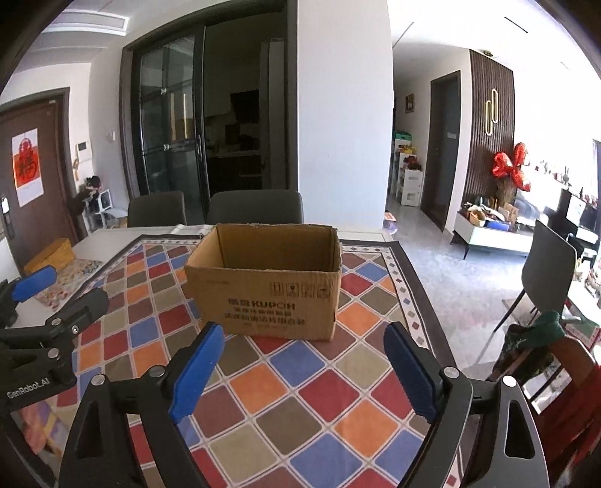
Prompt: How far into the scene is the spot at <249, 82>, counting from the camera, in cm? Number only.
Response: 175.2

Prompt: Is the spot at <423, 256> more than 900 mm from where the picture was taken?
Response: yes

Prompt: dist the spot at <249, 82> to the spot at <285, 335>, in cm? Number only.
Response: 238.0

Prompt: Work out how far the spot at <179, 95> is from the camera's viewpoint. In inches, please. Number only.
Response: 49.7

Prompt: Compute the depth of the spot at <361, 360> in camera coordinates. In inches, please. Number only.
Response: 13.4

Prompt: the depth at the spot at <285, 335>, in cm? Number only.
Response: 37.3

